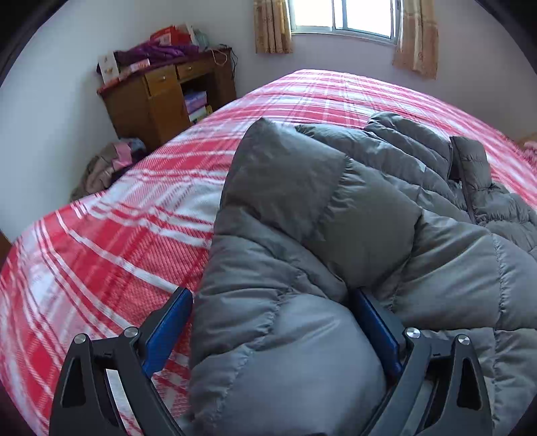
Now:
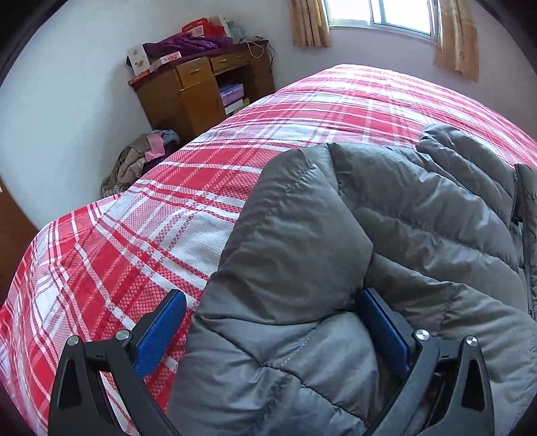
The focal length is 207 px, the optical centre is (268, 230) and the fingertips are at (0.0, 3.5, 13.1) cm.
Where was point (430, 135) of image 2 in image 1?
[375, 120]
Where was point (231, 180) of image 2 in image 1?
[218, 160]
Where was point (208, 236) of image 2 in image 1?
[207, 196]
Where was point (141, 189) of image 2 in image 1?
[134, 177]
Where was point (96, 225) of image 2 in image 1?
[89, 212]
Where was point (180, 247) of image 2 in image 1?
[184, 207]
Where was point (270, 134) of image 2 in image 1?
[245, 128]
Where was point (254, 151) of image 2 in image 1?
[234, 140]
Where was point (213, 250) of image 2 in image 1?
[214, 205]
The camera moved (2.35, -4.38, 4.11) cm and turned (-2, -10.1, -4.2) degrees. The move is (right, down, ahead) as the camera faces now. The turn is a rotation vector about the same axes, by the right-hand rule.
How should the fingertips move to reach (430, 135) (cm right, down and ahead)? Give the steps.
Match in image 1: (375, 120)
Lens distortion: large, but it mostly cancels out here
Corrected for the turn = (375, 120) rotated by (2, 10.1, 4.2) degrees = (439, 107)
Parallax in y = 107 - 135 = -28 px
Pixels from centre = 107 - 230 = -123 px
Depth = (focal length × move down - pixels from centre × move ahead) / parallax = (207 × (-4.38) - (-123) × 4.11) / (-28) = (-906.66 - (-505.53)) / (-28) = -401.13 / (-28) = 14.3 cm
Right of the camera ≈ 16.4 cm
Down from the camera ≈ -9.6 cm
Offset = (right, down, depth) - fingertips = (16.4, -9.6, 14.3) - (0.0, 3.5, 13.1) = (16.4, -13.1, 1.2) cm
Would the fingertips close on that exact spot? no
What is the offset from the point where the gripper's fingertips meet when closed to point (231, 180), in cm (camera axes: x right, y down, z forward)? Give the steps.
Match in image 1: (218, 160)
Lens distortion: small
Corrected for the turn = (218, 160) rotated by (2, 10.1, 4.2) degrees = (260, 152)
Parallax in x = 260 - 231 = 29 px
Pixels from centre = 260 - 268 = -8 px
Depth = (focal length × move right - pixels from centre × move ahead) / parallax = (207 × 2.35 - (-8) × 4.11) / 29 = (486.45 - (-32.88)) / 29 = 519.33 / 29 = 17.9 cm
Right of the camera ≈ -3.3 cm
Down from the camera ≈ -4.5 cm
Offset = (right, down, depth) - fingertips = (-3.3, -4.5, 17.9) - (0.0, 3.5, 13.1) = (-3.3, -8.0, 4.8) cm
Would the fingertips close on that exact spot? no
